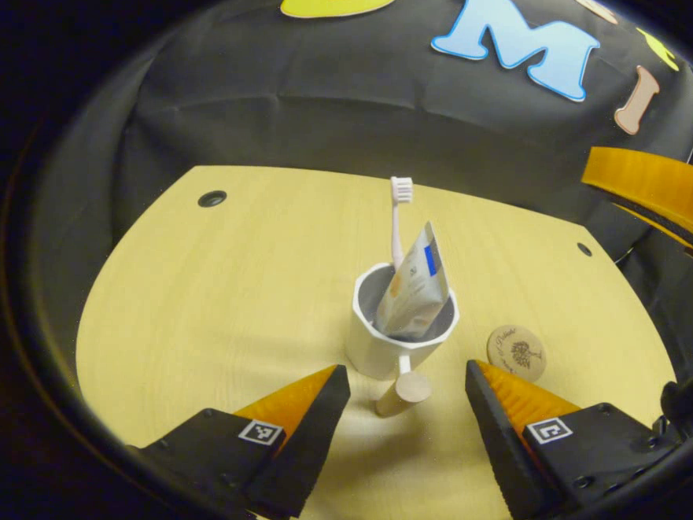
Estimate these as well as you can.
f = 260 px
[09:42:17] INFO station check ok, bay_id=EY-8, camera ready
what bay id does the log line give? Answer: EY-8
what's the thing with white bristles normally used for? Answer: brushing teeth
Which lies at a shorter distance from the camera: the white cup near (381, 349) or the round brown coaster near (517, 353)? Answer: the white cup
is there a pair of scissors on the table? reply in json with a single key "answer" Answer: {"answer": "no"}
How far is it from the round brown coaster near (517, 353) over to the white cup near (381, 349)? Roughly is fine. Don't use digits. Answer: twenty-three centimetres
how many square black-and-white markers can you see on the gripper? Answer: there are two square markers on the gripper.
